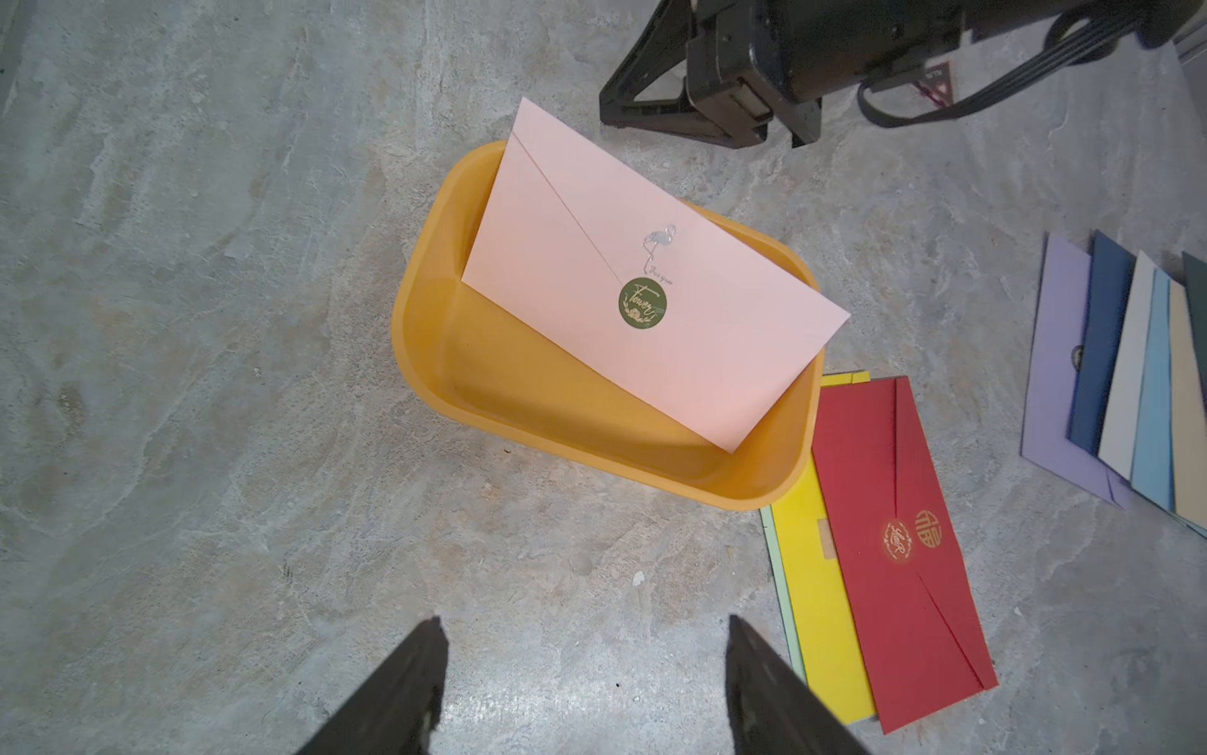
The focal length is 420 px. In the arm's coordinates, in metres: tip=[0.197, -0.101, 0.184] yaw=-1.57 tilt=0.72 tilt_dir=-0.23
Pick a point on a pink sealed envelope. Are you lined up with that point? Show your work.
Pink sealed envelope: pixel (654, 295)
Going straight down, the gripper lands at: (533, 546)
Gap right in the picture: about 0.067 m
Gap up in the picture: about 0.141 m
Picture right, in the arm's axes = (cos(yaw), sin(yaw)) = (cos(-1.57), sin(-1.57)) = (0.001, -1.000)
Picture up, in the arm's axes = (-sin(yaw), cos(yaw)) = (1.000, 0.001)
Move = gap right * picture right + gap up * picture up = 0.067 * (0.001, -1.000) + 0.141 * (1.000, 0.001) = (0.141, -0.067) m
New position = tip + move = (0.197, -0.101) + (0.141, -0.067) = (0.338, -0.168) m
Length of the move = sqrt(0.141^2 + (-0.067)^2) = 0.156 m
Lined up (within 0.02 m)? 0.156 >= 0.02, so no
